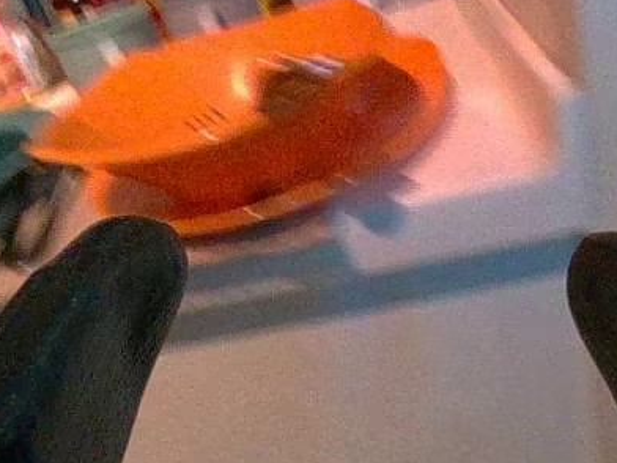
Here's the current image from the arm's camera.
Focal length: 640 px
Depth estimate for the surface at (485, 351), please. Don't use digits. -> Three hundred forty-one millimetres
Is the surface at (243, 111) nearer than 200 millimetres to the camera or not? Yes or no? -> No
I'm wondering how far the surface at (446, 430) is from the surface at (488, 271). Don't use digits. -> One hundred twenty millimetres
depth check: the surface at (446, 430) beyond the surface at (159, 262)? Yes or no? -> Yes
Quick one: depth of the surface at (465, 161)? Don't use digits. -> Two hundred eighty-five millimetres
In this picture, how far from the camera is the surface at (293, 311)? Don't use digits. -> Three hundred thirty-three millimetres
If I'm looking through this camera, how far away is the surface at (488, 271)? Don't use digits. -> Three hundred nine millimetres
how far is the surface at (243, 111) from the surface at (159, 262) in real life
Don't use digits. -> Two hundred ninety-seven millimetres
